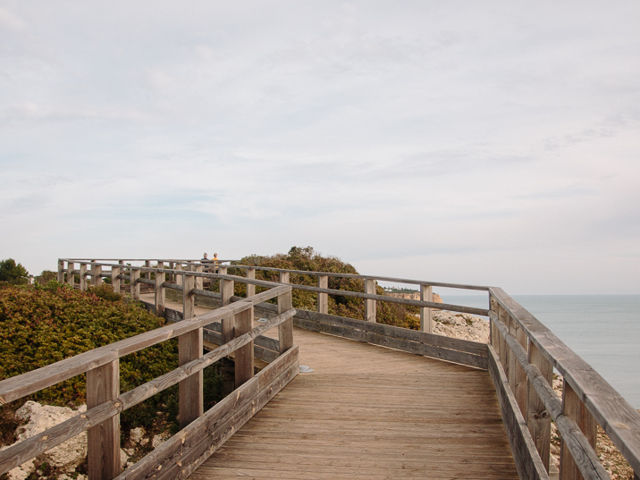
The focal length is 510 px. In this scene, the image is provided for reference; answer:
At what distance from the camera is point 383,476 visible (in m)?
3.95

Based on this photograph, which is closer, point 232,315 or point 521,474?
point 521,474

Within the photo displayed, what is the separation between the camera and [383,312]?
1755 centimetres

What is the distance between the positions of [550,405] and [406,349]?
603 centimetres

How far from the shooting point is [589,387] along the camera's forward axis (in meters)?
2.11

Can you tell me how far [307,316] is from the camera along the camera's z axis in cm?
1133

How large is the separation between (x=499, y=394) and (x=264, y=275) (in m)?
13.4

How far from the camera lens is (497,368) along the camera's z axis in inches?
236

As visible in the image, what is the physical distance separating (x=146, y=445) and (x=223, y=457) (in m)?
2.35

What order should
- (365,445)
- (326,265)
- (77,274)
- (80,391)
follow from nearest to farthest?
(365,445)
(80,391)
(326,265)
(77,274)

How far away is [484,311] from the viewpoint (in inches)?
263

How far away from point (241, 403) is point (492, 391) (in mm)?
3092

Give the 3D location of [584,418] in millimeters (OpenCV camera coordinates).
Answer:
(1292, 879, 2474)

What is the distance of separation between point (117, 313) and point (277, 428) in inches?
211

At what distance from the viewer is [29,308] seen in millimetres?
8403

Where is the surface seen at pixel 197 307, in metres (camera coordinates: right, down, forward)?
(-3.83, 2.11, 15.62)

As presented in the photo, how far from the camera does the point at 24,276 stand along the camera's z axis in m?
24.0

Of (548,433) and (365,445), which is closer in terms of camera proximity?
(548,433)

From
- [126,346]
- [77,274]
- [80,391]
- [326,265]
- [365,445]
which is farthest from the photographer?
[77,274]

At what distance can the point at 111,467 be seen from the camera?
9.88 ft

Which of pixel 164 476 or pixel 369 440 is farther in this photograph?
pixel 369 440

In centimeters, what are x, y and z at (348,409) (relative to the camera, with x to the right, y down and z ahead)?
(31, 189, 556)

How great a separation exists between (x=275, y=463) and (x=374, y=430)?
1.19 metres
